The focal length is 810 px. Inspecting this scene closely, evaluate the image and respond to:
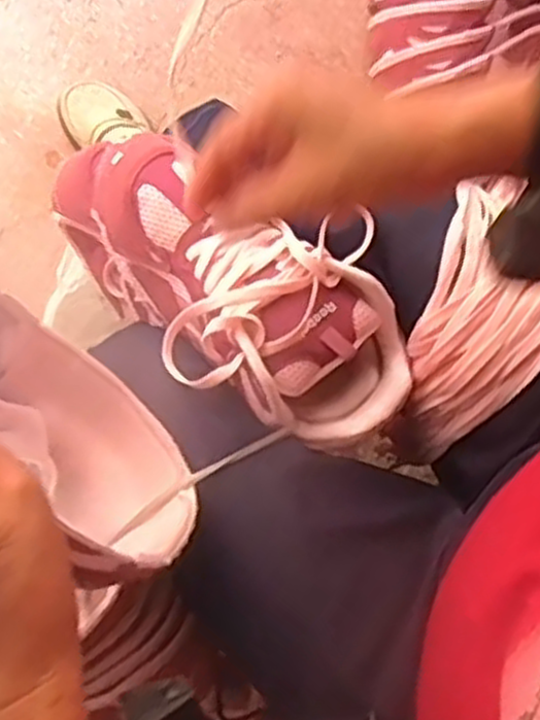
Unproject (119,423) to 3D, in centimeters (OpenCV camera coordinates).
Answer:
(-9.3, 3.9, 50.0)

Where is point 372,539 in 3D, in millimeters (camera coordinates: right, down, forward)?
(60, 106, 487)

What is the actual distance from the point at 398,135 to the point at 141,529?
263mm

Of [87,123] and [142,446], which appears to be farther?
[87,123]

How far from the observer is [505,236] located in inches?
12.70

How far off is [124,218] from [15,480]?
299 mm

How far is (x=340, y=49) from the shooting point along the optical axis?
1.036 m

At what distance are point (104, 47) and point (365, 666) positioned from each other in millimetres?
870

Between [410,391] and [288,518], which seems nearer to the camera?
[288,518]

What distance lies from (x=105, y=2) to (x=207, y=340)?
742 millimetres

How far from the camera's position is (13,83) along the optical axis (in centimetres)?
103.6

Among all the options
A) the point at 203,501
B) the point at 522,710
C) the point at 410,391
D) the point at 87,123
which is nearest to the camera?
the point at 522,710

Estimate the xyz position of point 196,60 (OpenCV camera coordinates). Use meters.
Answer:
(-0.095, -0.385, 1.023)

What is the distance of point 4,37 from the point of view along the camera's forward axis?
1047 mm

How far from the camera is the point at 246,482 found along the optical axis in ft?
1.577

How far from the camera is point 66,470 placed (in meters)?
0.501

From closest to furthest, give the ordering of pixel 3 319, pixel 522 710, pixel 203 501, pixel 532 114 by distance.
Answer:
pixel 522 710 < pixel 532 114 < pixel 3 319 < pixel 203 501

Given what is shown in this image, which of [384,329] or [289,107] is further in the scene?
[384,329]

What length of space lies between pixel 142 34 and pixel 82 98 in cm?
14.8

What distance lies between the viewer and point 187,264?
525 mm

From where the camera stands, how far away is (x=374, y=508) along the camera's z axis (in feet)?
1.674

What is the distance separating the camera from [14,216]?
99.2 centimetres

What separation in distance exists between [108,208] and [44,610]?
1.127 ft
